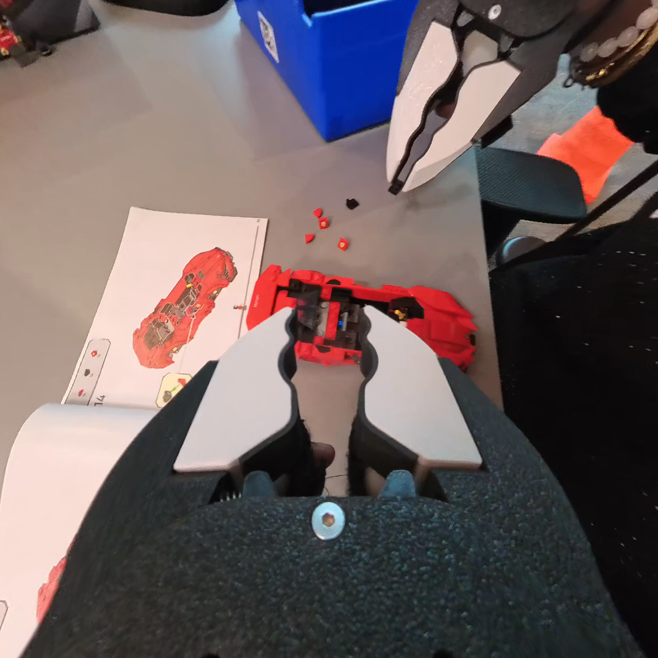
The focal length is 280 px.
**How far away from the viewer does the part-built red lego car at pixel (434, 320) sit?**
20.4 centimetres

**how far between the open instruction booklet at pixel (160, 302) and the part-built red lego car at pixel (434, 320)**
22.0 centimetres

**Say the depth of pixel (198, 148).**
28.9 centimetres

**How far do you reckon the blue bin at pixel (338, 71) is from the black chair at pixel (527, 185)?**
25.6 centimetres

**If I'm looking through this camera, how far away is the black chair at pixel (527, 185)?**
33.4 centimetres

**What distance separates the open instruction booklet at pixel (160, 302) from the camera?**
23.0 centimetres

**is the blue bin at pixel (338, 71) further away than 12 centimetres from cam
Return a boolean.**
true

